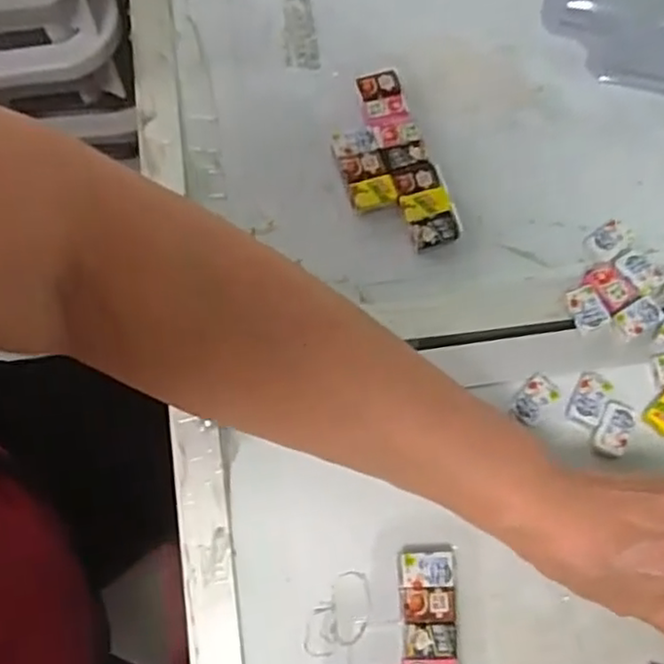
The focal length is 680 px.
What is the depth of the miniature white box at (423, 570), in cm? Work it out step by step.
Endpoints: (399, 568), (454, 568)
Physical span ≈ 2.7 cm
Span in the image = 454 - 399 = 55 px
Depth = focal length · physical span / span in the image = 680 · 2.7 / 55 = 33.4 cm
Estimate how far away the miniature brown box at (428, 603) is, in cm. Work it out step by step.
Endpoints: (401, 606), (456, 605)
Physical span ≈ 2.7 cm
Span in the image = √((456 - 401)² + (606 - 605)²) = 55 px
Depth = focal length · physical span / span in the image = 680 · 2.7 / 55 = 33.4 cm
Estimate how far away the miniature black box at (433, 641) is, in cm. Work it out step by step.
Endpoints: (403, 641), (457, 641)
Physical span ≈ 2.6 cm
Span in the image = 457 - 403 = 54 px
Depth = focal length · physical span / span in the image = 680 · 2.6 / 54 = 32.7 cm
